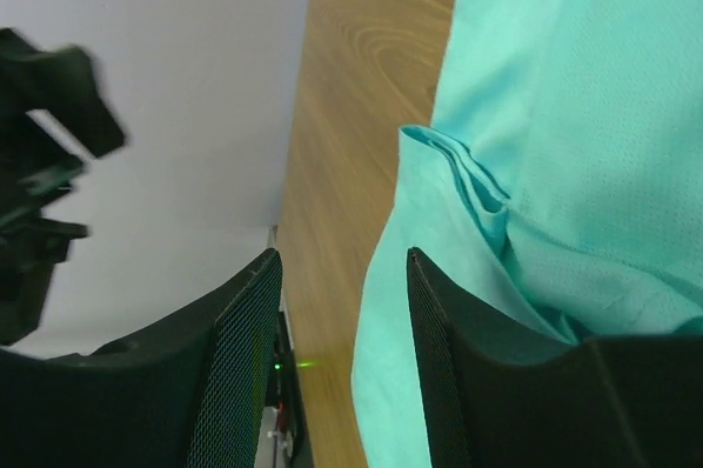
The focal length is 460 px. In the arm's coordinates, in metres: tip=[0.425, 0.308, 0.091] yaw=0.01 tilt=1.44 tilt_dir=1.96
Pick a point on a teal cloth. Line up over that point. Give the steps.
Teal cloth: at (570, 174)
Where the gripper would land: (480, 263)
Gap right in the image ≈ 0.039 m
Gap up in the image ≈ 0.022 m
Image right, in the arm's axes = (cos(yaw), sin(yaw)) = (cos(0.01), sin(0.01)) = (1.000, 0.010)
Image up, in the arm's axes = (-sin(yaw), cos(yaw)) = (-0.010, 1.000)
Move = gap right × image right + gap up × image up = 0.039 × (1.000, 0.010) + 0.022 × (-0.010, 1.000) = (0.039, 0.022) m
Target = tip + move = (0.425, 0.308) + (0.039, 0.022) = (0.464, 0.330) m
Length of the move = √(0.039² + 0.022²) = 0.045 m
Lined up before moving (within 0.02 m)? 0.045 ≥ 0.02, so no
